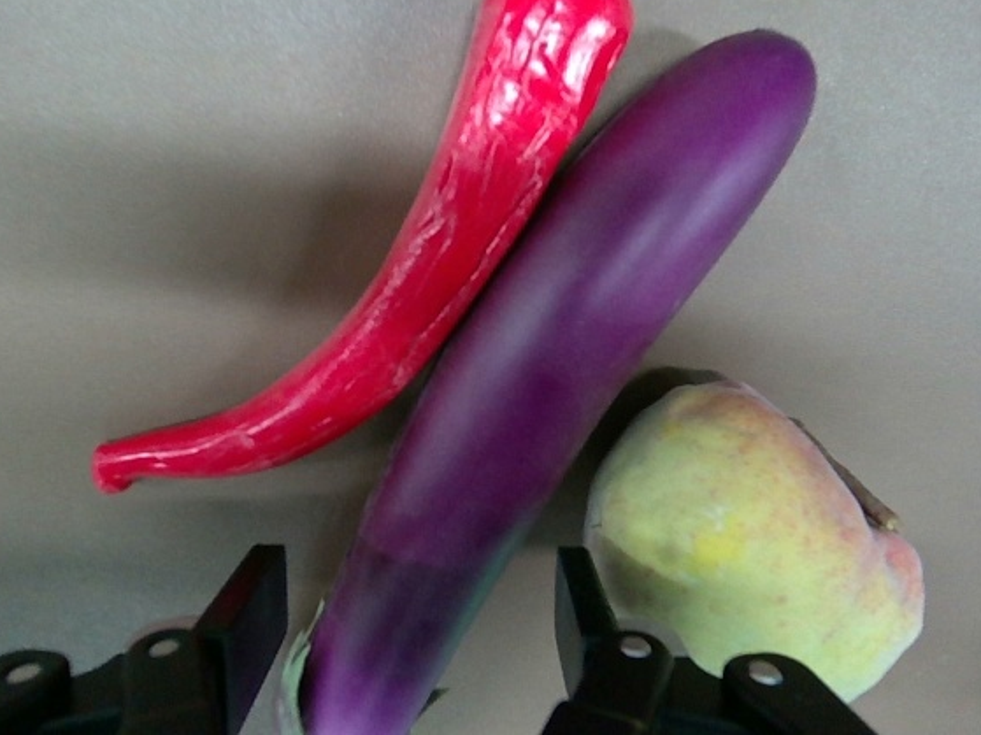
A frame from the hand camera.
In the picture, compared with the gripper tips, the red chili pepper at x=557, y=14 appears higher.
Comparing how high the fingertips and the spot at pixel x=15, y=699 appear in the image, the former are higher.
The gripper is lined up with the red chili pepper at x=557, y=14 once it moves 1.1 inches to the right and 4.8 inches up.
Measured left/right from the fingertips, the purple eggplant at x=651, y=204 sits 1.8 inches to the right.
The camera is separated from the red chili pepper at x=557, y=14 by 4.9 inches.
